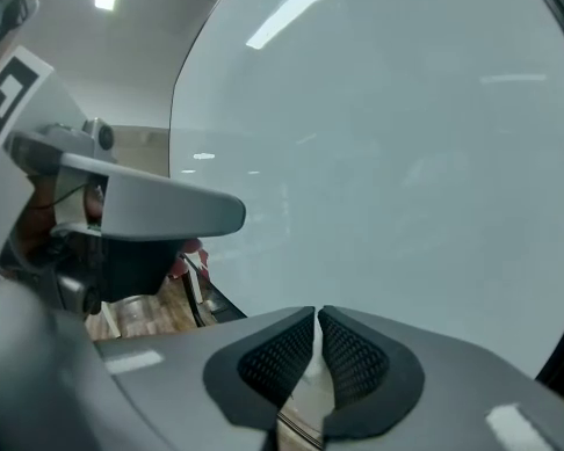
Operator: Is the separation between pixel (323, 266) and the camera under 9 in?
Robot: yes
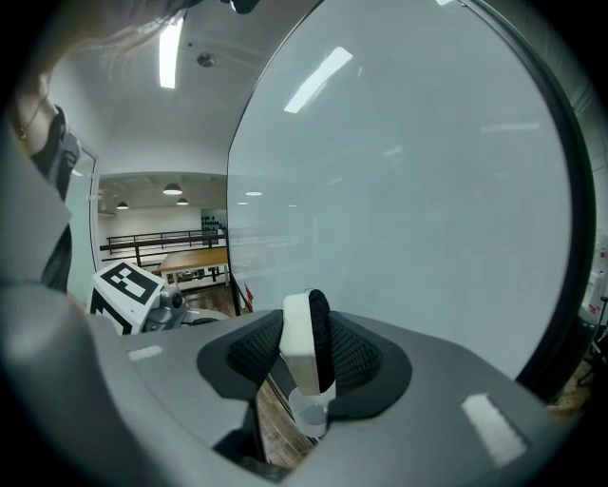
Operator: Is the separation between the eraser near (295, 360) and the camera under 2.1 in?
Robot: no
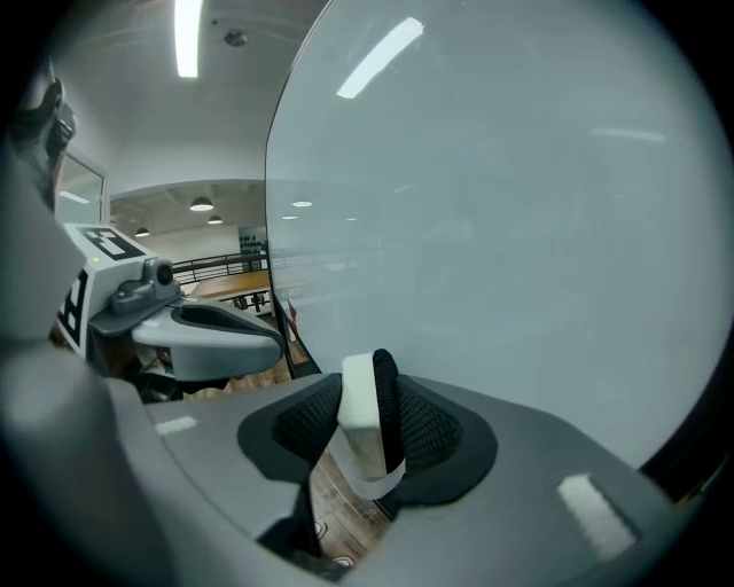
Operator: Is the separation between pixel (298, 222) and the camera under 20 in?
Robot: yes
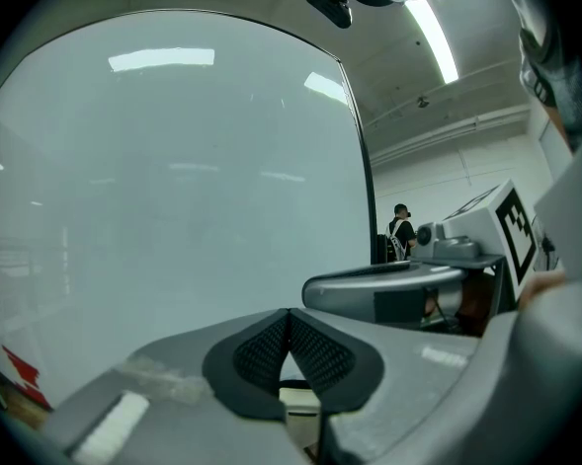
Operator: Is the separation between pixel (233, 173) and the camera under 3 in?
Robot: no
